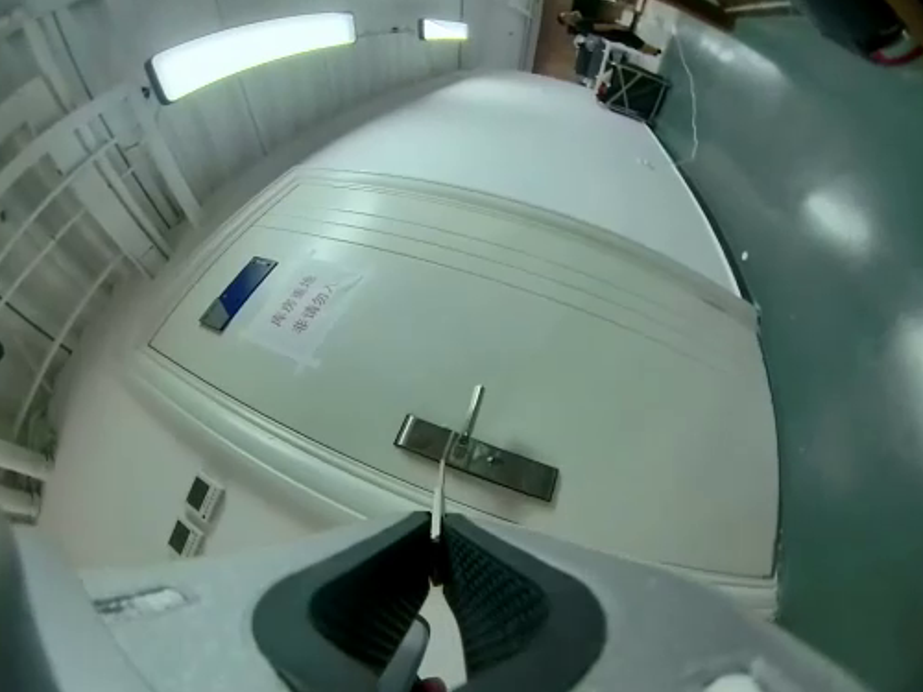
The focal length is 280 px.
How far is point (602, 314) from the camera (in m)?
0.70
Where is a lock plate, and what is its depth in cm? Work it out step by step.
Location: (479, 460)
Opposite edges: (401, 428), (556, 488)
Size in pixels = √((556 − 401)² + (488 − 428)²) = 166 px
Physical size ≈ 33.6 cm
Depth = focal length × physical size ÷ size in pixels = 280 × 33.6 ÷ 166 = 56.7 cm
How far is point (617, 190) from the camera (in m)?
1.03
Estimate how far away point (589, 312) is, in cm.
69.9
